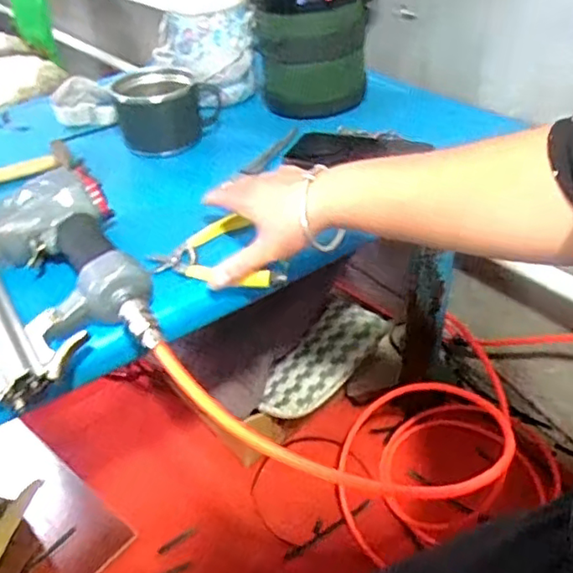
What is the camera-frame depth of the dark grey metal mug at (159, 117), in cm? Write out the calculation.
Opposite edges: (114, 104), (221, 104)
Physical span across the line of sight ≈ 14.1 cm
Apparent span = 221 - 114 = 107 px
Focal length ≈ 590 px
Distance from the camera = focal length * physical span / apparent span = 590 * 14.1 / 107 = 77.7 cm
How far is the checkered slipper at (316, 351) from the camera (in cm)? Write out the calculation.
Opposite edges: (367, 309), (271, 416)
Physical span across the line of sight ≈ 22.7 cm
Apparent span = sqrt((367 - 271)^2 + (416 - 309)^2) = 144 px
Distance from the camera = focal length * physical span / apparent span = 590 * 22.7 / 144 = 93.0 cm
